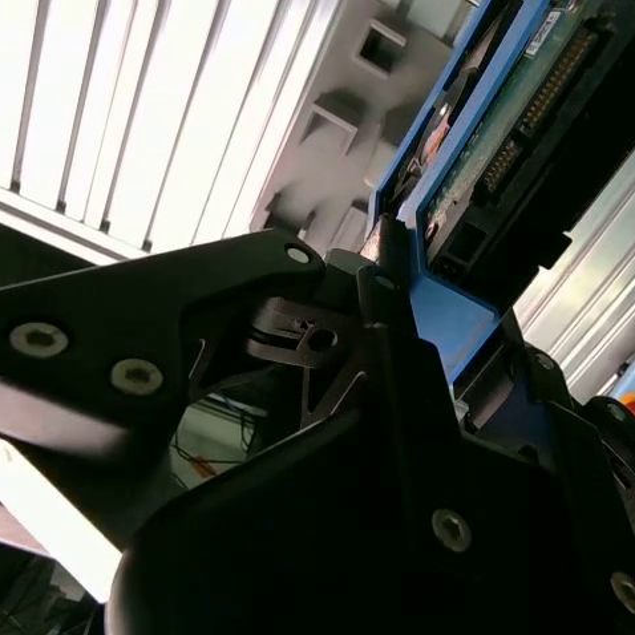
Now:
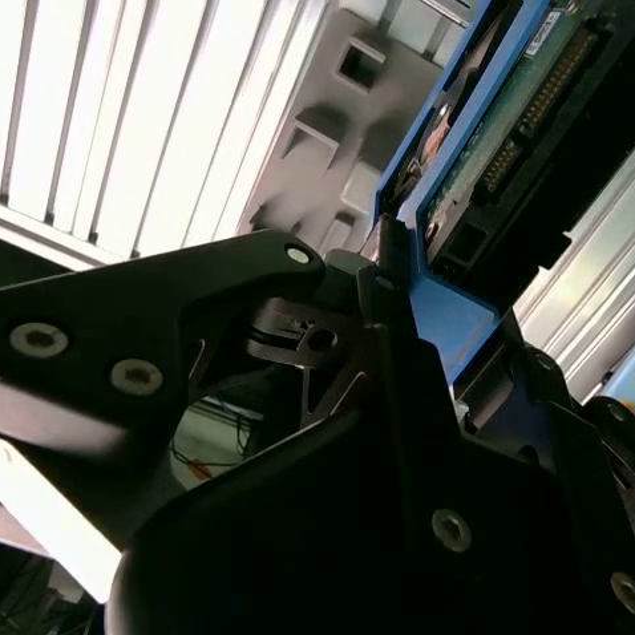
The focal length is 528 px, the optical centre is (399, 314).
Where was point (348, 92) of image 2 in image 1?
[368, 75]
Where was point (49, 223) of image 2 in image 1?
[61, 212]
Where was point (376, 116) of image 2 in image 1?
[395, 101]
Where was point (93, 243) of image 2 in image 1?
[105, 232]
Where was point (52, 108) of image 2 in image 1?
[65, 93]
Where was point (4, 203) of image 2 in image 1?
[16, 191]
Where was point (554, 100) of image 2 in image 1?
moved
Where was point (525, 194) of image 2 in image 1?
moved
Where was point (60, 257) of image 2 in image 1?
[71, 245]
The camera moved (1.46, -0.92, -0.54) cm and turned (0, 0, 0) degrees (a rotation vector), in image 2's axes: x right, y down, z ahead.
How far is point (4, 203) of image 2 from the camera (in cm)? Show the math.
In image 1: (16, 191)
Lens distortion: small
With the camera's turn undone = (16, 191) rotated by (0, 0, 0) degrees = (16, 191)
Disparity in x = 16 − 4 = 12 px
Pixels from centre = 16 − 399 = -383 px
Depth = (focal length × move right − pixels from centre × move ahead) ÷ disparity = (528 × 1.46 − (-383) × (-0.54)) ÷ 12 = (770.88 − 206.82) ÷ 12 = 564.06 ÷ 12 = 47.0 cm
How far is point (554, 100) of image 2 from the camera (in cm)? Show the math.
In image 1: it moved, so can't triangulate
Estimated depth ≈ 11.6 cm
